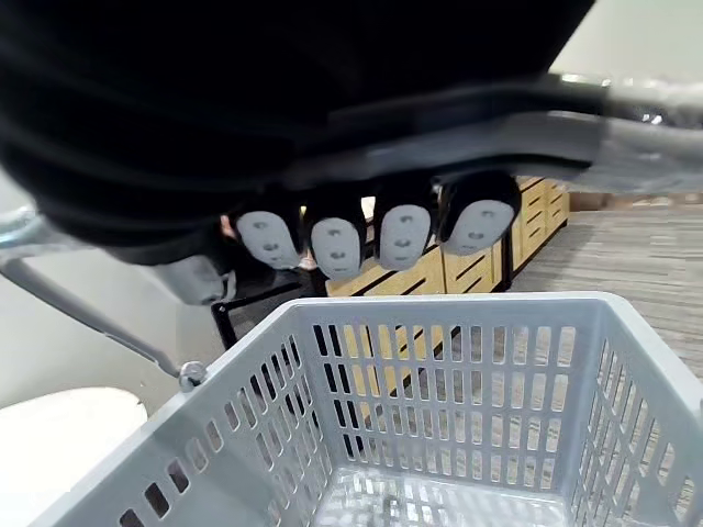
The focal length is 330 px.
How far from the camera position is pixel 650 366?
14.4 centimetres

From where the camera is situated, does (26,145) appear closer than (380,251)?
Yes

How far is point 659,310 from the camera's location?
1387 mm

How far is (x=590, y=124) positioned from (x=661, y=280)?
2091 mm

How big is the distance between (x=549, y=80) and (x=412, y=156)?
0.024 m

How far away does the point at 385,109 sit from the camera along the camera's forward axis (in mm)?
58

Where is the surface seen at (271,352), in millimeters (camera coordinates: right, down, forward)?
(-57, 62, 267)

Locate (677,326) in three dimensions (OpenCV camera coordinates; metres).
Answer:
(1.307, 0.196, 1.280)

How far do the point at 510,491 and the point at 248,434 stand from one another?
250mm

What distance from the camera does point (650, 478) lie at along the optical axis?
0.430 ft

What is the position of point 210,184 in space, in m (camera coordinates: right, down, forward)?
(-0.025, -0.017, 0.062)

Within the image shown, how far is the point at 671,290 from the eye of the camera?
1477mm

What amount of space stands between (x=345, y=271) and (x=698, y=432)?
0.408 feet

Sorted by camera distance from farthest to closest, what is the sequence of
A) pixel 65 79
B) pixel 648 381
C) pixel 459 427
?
1. pixel 459 427
2. pixel 648 381
3. pixel 65 79

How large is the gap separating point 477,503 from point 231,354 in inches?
10.50

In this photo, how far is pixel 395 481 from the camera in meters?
0.309

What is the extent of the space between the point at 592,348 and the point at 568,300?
0.037 m

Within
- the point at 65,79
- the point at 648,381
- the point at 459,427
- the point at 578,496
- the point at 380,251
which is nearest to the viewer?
the point at 65,79

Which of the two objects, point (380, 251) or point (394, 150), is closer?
point (394, 150)

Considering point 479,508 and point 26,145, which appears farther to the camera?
point 479,508

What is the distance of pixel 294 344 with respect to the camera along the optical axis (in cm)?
31.2

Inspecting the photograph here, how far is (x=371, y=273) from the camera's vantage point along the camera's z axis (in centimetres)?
100.6

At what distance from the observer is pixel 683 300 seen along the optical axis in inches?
55.14
